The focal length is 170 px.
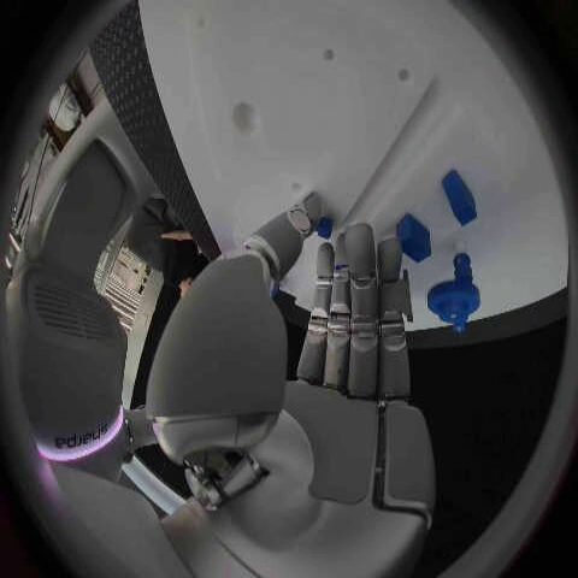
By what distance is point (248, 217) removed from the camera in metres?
0.160

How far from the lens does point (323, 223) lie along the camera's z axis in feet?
0.375

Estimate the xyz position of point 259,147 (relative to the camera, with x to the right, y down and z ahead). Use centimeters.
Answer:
(-1.9, -7.3, 8.8)

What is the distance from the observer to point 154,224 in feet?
2.901

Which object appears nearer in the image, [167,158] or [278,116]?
[278,116]

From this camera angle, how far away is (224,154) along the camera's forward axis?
0.327 ft

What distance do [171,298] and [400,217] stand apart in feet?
4.857

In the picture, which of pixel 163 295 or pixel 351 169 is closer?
pixel 351 169

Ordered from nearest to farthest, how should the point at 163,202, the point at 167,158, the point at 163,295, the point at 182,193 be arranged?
the point at 167,158 → the point at 182,193 → the point at 163,202 → the point at 163,295

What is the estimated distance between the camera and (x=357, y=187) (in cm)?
8.7

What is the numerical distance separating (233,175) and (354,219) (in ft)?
0.331

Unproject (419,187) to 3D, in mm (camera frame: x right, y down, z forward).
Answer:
(72, -45, 66)

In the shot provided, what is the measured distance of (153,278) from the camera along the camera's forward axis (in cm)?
123.1

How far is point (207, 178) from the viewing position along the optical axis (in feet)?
0.420

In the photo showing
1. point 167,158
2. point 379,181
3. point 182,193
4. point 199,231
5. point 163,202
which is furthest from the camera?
point 163,202

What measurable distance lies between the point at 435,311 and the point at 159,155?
33.5 centimetres

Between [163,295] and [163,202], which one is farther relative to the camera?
[163,295]

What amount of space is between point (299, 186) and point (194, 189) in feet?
0.406

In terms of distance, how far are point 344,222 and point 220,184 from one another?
11.2 centimetres

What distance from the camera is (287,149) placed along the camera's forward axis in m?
0.084

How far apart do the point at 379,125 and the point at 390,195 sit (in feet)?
0.120

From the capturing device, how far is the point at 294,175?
9.8 centimetres

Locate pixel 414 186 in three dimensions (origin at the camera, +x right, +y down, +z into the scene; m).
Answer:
(0.070, -0.046, 0.067)
